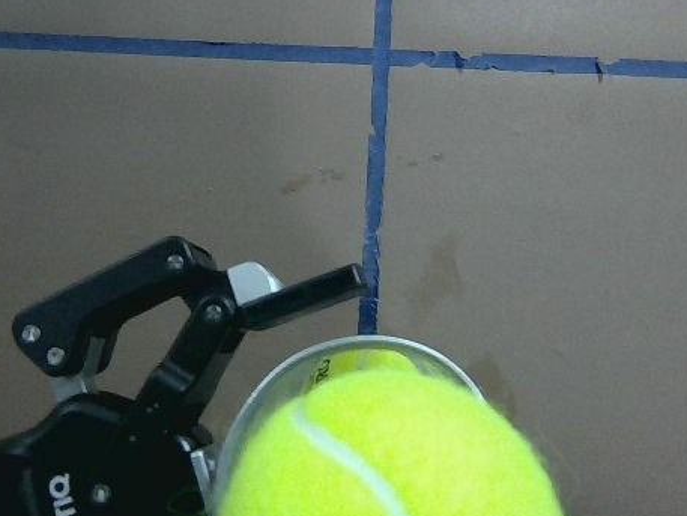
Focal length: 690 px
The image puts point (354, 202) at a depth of 40.2 centimeters.
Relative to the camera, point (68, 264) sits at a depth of 40.2 centimeters.
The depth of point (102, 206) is 40.4 centimeters.
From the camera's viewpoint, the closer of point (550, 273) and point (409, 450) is point (409, 450).
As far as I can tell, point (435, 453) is 13.2 centimeters from the camera.
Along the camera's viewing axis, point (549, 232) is 40.0 centimeters out.
